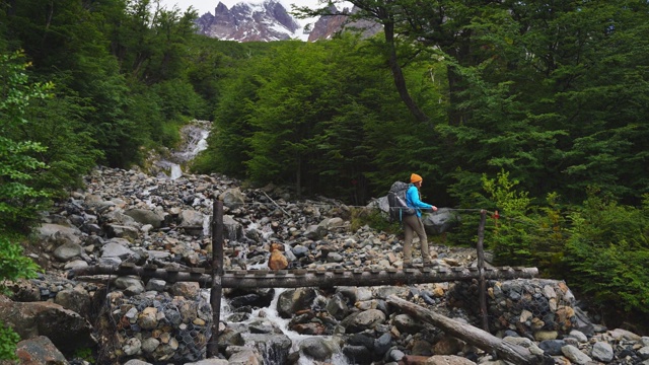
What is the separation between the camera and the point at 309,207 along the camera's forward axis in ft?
53.8

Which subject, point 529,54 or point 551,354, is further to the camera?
point 529,54

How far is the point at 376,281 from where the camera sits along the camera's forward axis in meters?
7.81

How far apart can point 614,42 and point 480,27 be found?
350 centimetres

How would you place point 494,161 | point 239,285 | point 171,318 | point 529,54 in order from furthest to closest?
point 529,54 > point 494,161 > point 239,285 > point 171,318

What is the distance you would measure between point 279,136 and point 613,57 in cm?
1219

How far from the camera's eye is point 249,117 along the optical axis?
70.9 feet

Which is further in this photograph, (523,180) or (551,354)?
(523,180)

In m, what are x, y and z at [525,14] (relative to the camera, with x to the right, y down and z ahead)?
(6.54, -5.45, 12.88)

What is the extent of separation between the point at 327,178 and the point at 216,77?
127 feet

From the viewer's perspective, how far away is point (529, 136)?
413 inches

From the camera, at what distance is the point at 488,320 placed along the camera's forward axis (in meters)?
8.06

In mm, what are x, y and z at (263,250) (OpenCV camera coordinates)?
(-1943, 2168, 12555)

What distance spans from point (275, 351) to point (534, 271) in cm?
553

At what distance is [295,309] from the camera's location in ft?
29.5

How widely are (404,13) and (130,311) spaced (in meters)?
12.7

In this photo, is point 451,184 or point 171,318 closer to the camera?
point 171,318

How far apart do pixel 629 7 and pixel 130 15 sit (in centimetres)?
3524

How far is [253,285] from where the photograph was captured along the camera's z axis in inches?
287

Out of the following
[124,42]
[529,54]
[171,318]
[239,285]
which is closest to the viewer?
[171,318]

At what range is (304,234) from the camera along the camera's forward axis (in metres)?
13.9

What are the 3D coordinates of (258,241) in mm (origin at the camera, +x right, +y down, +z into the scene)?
(-2263, 2022, 13508)

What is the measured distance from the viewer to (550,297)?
7.50 metres
